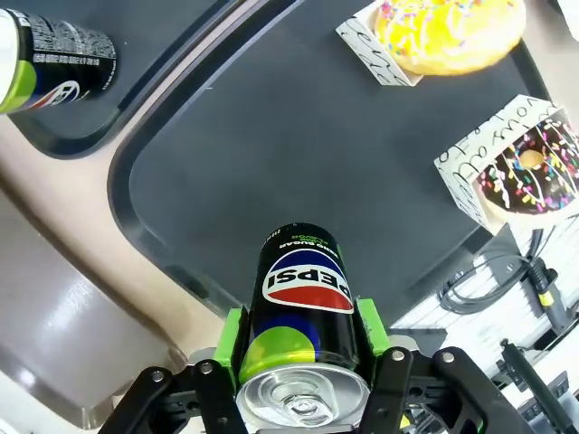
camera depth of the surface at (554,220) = 6.3in.
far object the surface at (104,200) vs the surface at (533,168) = The surface at (104,200).
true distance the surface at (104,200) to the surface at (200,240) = 3.4in.
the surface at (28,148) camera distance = 8.2in.
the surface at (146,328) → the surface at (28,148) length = 7.6in.
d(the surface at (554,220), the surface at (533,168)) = 1.4in.
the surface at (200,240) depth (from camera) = 9.8in.
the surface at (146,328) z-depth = 10.7in.
